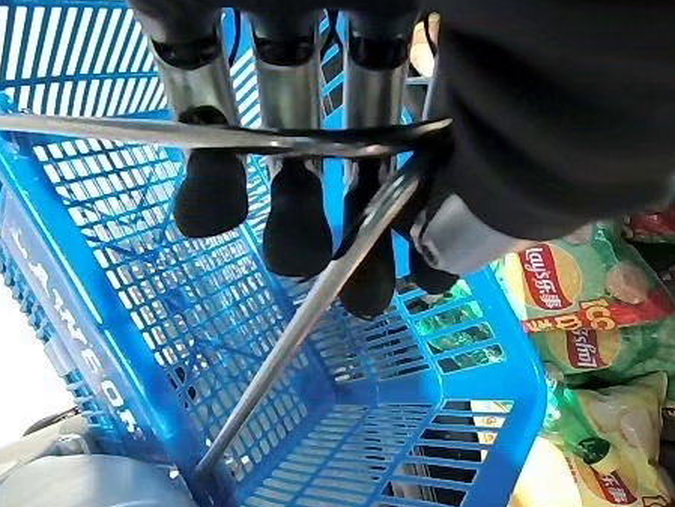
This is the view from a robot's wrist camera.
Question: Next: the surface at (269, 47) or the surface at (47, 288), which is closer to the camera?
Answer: surface at (269, 47)

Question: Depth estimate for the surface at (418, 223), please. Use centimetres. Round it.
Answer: 11

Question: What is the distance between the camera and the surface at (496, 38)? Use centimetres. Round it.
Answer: 6

